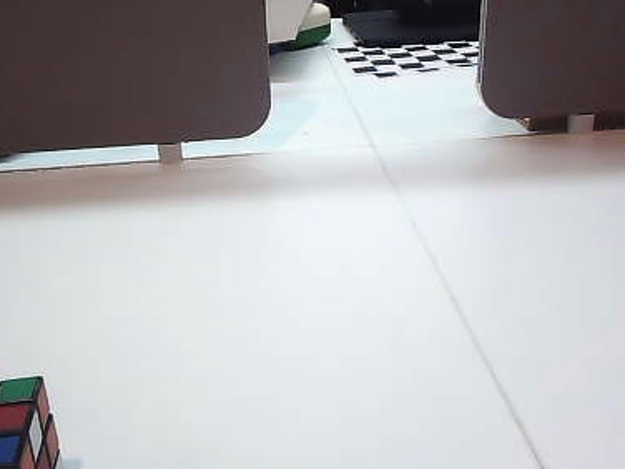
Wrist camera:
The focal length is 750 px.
What is the Euclidean distance between the point at <92, 426> and the point at <561, 77>? Use meters. Reply in plain English.

Looks like 0.550 metres.

Does the camera see the point at <120, 182> from a shorter distance than the point at <27, 258>? Reply YES or NO.

NO

Tell me the distance from the viewpoint to the point at <471, 222>. Use meters. Reply in plain English.

Its depth is about 0.588 metres.

